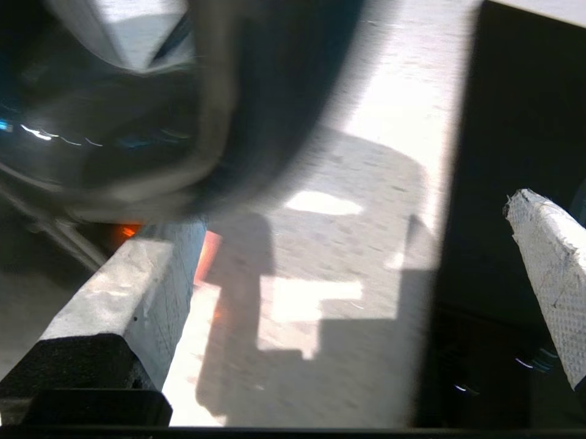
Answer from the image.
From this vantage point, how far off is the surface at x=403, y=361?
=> Approximately 14.7 cm.
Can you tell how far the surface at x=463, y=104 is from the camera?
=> Estimated at 20.8 cm.
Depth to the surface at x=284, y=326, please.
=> Around 15.3 cm.
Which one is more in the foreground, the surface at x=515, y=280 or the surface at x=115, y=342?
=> Going with the surface at x=115, y=342.
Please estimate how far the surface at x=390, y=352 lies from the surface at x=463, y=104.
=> That's roughly 14.0 cm.
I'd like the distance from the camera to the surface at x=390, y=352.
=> 14.9 cm.
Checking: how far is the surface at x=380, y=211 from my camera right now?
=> Depth: 17.8 cm.
